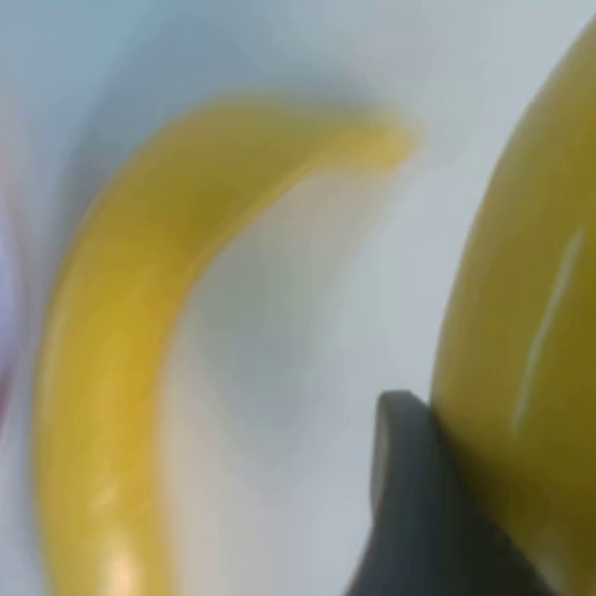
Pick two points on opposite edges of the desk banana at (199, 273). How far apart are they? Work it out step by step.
Physical size ≈ 14.3 cm
Edges: (47, 561), (288, 106)
Size in pixels = √((288 − 47)² + (561 − 106)²) = 515 px
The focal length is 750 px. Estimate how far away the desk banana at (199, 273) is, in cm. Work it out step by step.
Distance = focal length × physical size / size in pixels = 750 × 14.3 / 515 = 20.8 cm
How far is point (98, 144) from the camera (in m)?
0.23
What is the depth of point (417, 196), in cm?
21.5
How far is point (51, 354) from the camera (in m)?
0.20
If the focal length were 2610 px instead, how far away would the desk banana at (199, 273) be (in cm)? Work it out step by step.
Distance = focal length × physical size / size in pixels = 2610 × 14.3 / 515 = 72.5 cm
